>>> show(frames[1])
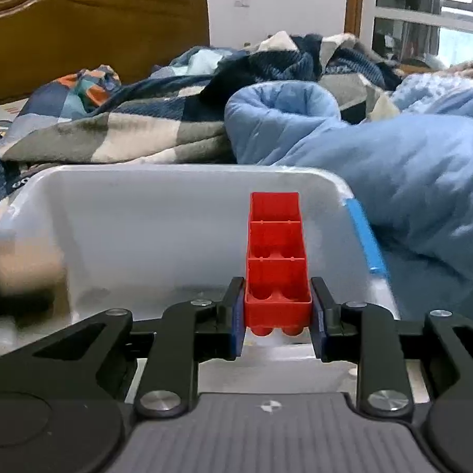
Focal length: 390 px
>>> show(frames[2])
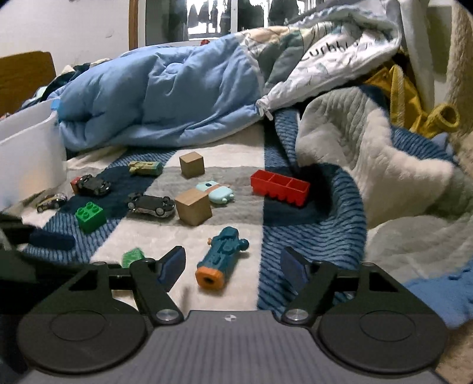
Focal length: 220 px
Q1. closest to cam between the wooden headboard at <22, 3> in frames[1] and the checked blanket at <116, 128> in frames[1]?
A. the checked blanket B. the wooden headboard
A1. A. the checked blanket

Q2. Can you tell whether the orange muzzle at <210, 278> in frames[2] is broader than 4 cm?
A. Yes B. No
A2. B. No

